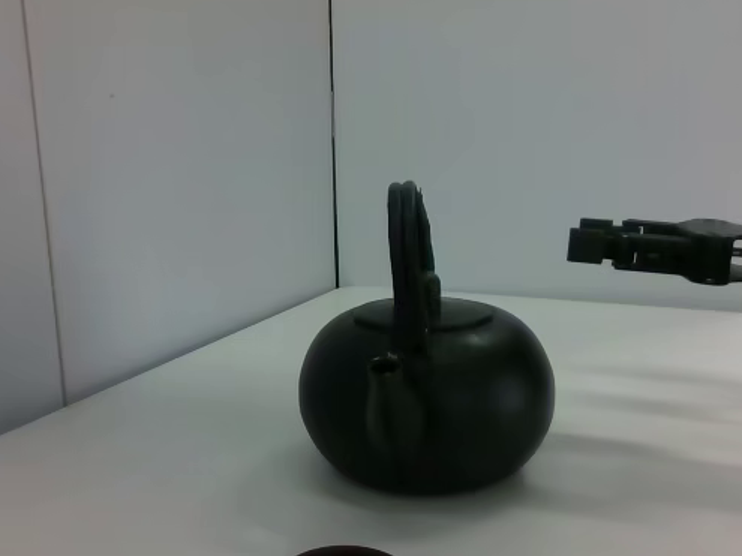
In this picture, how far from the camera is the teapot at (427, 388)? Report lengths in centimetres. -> About 43.3 cm from the camera.
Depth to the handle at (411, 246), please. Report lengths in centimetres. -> 44.3 cm.
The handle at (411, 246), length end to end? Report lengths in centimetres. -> It's about 8.5 cm long.
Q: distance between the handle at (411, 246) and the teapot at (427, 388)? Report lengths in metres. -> I get 0.069 m.
